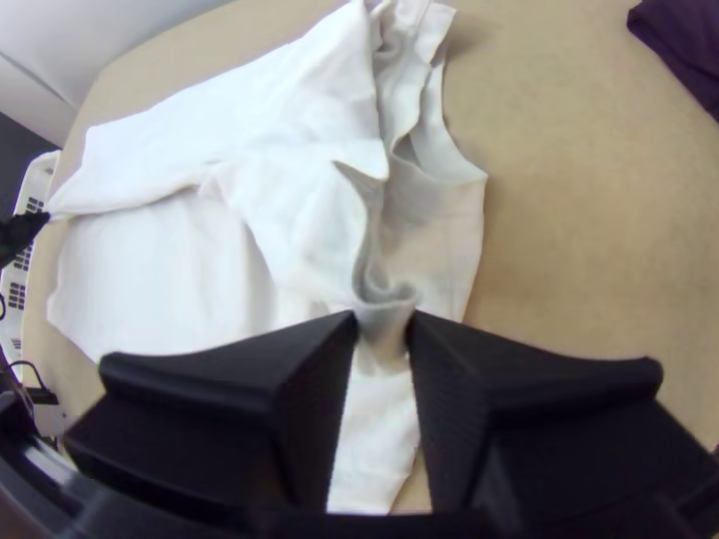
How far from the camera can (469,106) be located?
0.216m

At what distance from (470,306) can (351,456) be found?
118 millimetres

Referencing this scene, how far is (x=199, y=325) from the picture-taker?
0.257 metres

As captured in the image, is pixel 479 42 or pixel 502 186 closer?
pixel 502 186

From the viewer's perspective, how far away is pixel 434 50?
224mm

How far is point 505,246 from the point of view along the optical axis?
0.634ft

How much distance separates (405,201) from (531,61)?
0.518 feet

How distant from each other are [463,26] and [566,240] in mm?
202

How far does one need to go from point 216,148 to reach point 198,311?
0.143 meters

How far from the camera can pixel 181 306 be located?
0.881 ft

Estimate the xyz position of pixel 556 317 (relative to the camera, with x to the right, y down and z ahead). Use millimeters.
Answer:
(114, 31, 176)

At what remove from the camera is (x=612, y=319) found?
162 millimetres

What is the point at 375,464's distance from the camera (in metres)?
0.187

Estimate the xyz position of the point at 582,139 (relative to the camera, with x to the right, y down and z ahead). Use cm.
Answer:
(15.1, -8.5, 18.4)

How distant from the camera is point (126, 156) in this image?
350mm

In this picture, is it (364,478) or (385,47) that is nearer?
(364,478)

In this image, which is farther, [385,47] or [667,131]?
[385,47]
